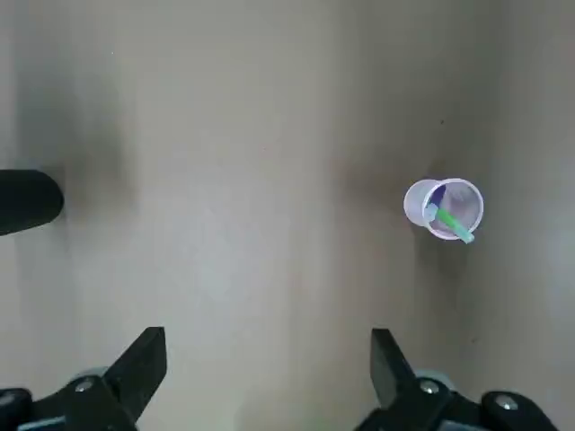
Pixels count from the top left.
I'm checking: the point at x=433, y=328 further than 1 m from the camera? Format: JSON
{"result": false}
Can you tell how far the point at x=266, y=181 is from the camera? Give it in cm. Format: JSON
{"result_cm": 59.5}
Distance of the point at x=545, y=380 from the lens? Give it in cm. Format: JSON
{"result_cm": 65.3}
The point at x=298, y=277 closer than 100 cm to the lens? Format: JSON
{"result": true}
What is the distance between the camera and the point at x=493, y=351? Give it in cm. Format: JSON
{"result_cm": 64.4}
